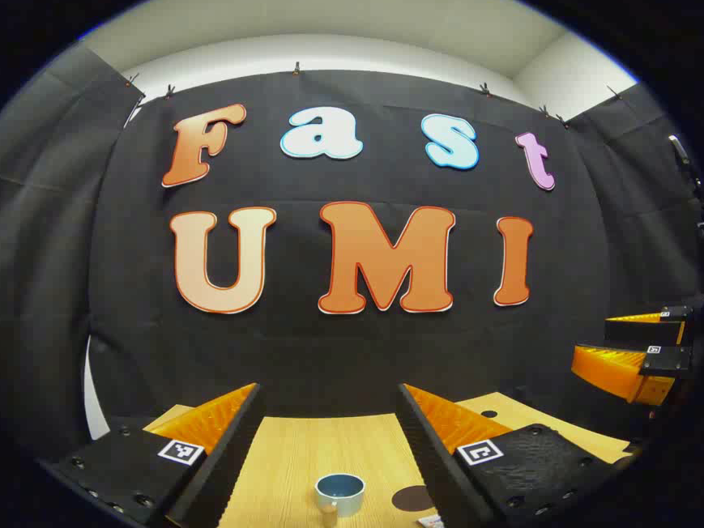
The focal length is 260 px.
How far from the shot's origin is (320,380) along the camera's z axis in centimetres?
67.4

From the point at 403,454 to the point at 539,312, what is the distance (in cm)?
72.9

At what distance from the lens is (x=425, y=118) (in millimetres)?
759

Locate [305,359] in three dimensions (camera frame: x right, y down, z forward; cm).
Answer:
(-12.8, 30.4, 66.9)

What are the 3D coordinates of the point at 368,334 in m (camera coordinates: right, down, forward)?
(0.048, 0.221, 0.698)

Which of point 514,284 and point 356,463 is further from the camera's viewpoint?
point 514,284

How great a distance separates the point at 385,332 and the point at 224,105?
39.88 inches

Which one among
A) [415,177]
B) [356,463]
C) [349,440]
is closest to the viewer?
[356,463]

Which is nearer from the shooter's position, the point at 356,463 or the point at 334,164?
the point at 356,463

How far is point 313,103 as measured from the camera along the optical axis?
2.328 feet

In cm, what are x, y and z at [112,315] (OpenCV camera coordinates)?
(-78.6, 18.3, 56.3)

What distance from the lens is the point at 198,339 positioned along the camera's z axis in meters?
0.622

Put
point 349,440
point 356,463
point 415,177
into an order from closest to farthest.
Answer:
1. point 356,463
2. point 349,440
3. point 415,177

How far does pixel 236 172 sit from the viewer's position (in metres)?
0.663

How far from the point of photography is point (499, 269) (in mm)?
758

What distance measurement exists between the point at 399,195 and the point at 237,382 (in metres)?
0.786

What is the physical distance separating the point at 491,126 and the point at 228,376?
1.386 metres

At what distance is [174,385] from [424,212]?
0.992 meters

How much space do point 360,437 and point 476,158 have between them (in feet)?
3.563

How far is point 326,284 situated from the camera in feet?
2.239

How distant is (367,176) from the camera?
712mm

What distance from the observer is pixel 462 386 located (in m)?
0.739

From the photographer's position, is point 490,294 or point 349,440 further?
point 490,294
